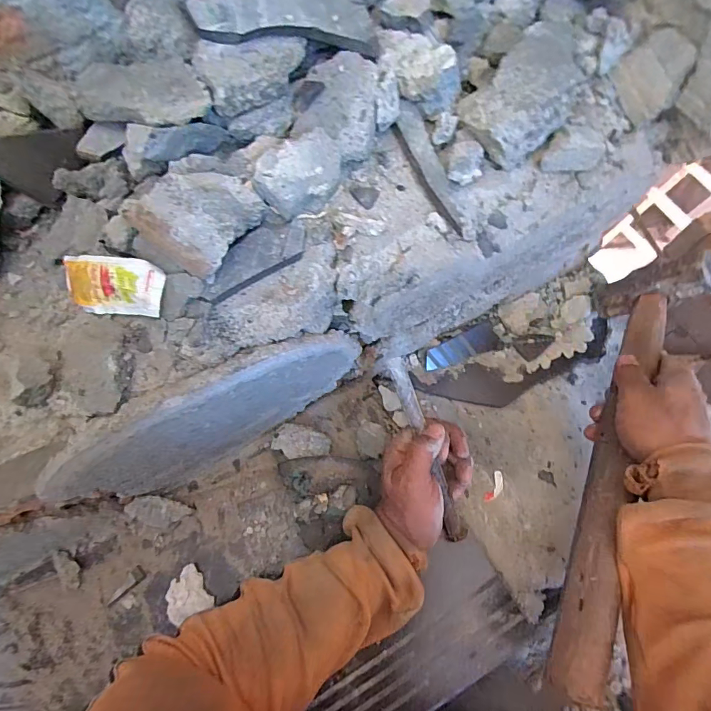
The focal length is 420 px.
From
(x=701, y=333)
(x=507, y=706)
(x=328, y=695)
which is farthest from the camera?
(x=701, y=333)

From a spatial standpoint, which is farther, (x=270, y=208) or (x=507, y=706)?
(x=507, y=706)

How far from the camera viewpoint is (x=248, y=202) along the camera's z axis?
304 millimetres

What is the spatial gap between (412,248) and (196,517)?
32.3cm

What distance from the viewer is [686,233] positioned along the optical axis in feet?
5.890

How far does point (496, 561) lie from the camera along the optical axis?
388mm

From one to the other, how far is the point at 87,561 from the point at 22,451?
0.203m

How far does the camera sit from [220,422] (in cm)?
34.4

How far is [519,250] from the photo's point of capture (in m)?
0.350

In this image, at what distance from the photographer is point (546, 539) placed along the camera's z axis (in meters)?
0.397

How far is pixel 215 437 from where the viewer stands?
0.365m

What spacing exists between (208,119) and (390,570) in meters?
0.378

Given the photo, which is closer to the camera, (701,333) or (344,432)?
(344,432)

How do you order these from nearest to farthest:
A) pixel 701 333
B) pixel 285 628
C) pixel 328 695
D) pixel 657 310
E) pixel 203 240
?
pixel 203 240 → pixel 285 628 → pixel 328 695 → pixel 657 310 → pixel 701 333

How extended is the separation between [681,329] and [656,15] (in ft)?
6.453

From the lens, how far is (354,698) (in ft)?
1.134

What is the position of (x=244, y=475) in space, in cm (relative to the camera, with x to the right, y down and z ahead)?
(-11.3, 12.3, 41.9)

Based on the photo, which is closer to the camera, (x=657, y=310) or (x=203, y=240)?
(x=203, y=240)

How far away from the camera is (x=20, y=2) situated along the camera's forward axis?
1.055ft

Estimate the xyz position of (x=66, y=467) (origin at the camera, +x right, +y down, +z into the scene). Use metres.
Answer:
(-0.188, 0.073, 0.269)

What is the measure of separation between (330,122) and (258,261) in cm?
12.0

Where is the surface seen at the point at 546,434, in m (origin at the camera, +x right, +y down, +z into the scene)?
(0.199, 0.084, 0.432)

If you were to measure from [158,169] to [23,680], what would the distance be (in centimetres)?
46.0
